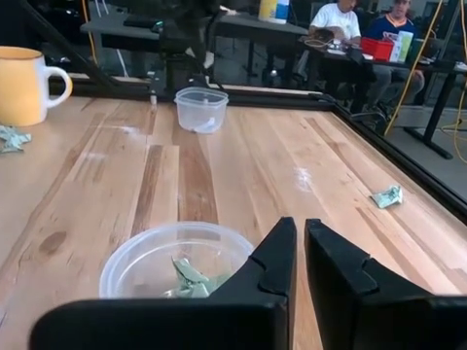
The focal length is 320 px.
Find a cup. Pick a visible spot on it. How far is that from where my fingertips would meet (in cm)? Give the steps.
Where the fingertips would meet: pixel (303, 229), depth ≈ 10.9 cm
Cup: pixel (12, 73), depth ≈ 43.5 cm
Forward = object depth - fingertip depth = 43.5 - 10.9 = 32.6 cm
Right of the fingertips ≈ -37.3 cm
Down from the fingertips ≈ -16.1 cm
Straight-line distance = √(forward² + right² + down²) = √(32.6² + (-37.3)² + (-16.1)²) = 52.1 cm
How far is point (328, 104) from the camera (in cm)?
79.2
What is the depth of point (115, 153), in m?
0.455
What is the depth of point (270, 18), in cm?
118.5
